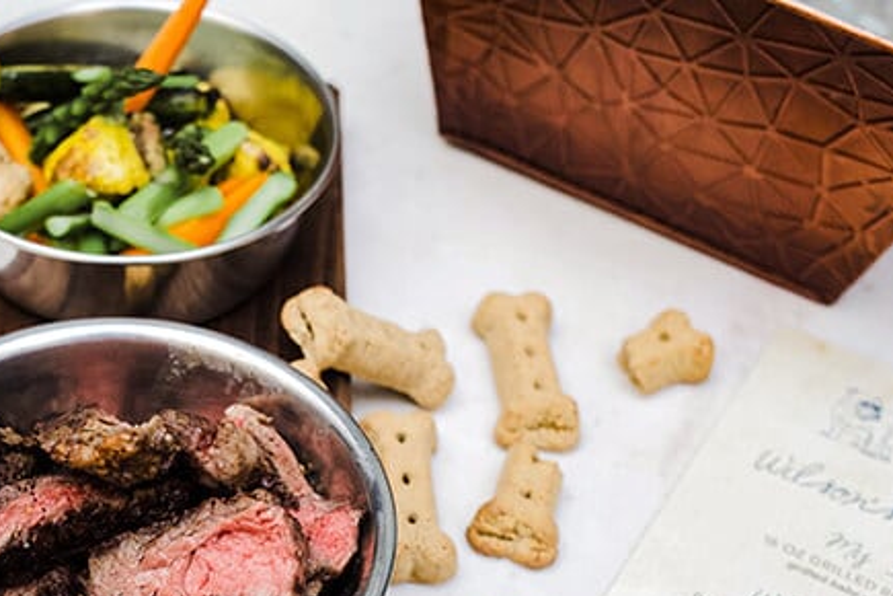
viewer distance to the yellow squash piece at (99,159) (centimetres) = 65.1
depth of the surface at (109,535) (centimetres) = 54.4
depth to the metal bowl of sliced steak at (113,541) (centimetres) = 54.4
